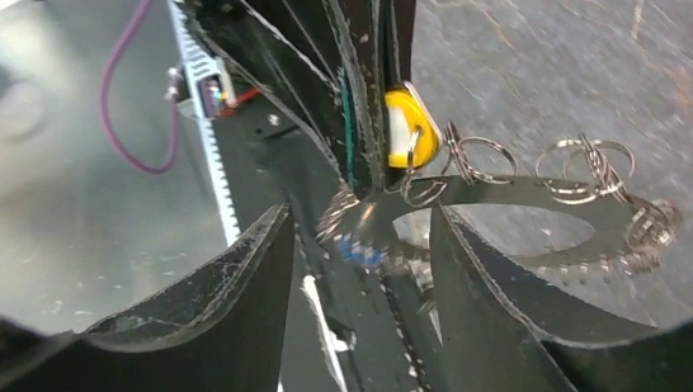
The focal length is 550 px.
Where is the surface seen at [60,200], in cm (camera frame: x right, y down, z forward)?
(-31.0, 0.4, 60.7)

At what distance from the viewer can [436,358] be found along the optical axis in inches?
18.59

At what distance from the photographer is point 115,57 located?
2.175 feet

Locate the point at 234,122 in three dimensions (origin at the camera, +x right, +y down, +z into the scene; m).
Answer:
(-0.119, -0.080, 0.590)

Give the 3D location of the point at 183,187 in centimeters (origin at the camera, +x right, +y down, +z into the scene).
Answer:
(-17.0, -1.0, 57.8)

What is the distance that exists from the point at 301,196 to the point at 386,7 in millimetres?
411

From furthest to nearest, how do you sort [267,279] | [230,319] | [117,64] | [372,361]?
[117,64], [372,361], [267,279], [230,319]

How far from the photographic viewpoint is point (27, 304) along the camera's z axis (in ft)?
1.873

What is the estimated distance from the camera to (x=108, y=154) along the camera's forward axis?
61.5cm

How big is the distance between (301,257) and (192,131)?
0.196 metres

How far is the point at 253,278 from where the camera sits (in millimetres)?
96

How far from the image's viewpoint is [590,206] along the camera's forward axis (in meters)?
0.180

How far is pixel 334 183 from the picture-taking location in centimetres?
54.2

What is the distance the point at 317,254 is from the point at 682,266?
316 millimetres

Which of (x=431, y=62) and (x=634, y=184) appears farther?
(x=431, y=62)

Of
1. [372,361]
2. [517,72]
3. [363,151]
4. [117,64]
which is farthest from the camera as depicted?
[117,64]

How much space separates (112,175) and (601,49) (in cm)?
53.2

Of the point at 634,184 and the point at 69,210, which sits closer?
the point at 634,184

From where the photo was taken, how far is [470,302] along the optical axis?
0.093 m

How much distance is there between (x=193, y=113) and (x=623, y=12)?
47.1cm

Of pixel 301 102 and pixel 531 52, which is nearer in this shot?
pixel 301 102

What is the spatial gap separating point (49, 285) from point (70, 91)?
23.6 cm

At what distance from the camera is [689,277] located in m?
0.446
